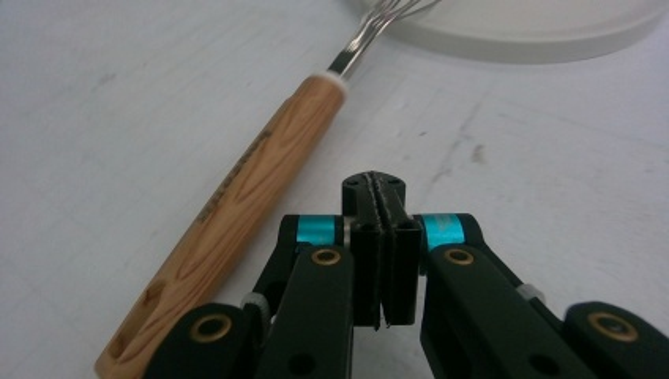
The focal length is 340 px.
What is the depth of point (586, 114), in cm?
15.4
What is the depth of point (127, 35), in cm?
21.7
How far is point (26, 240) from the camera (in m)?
0.130
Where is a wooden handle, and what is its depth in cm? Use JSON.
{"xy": [205, 256], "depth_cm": 11.1}
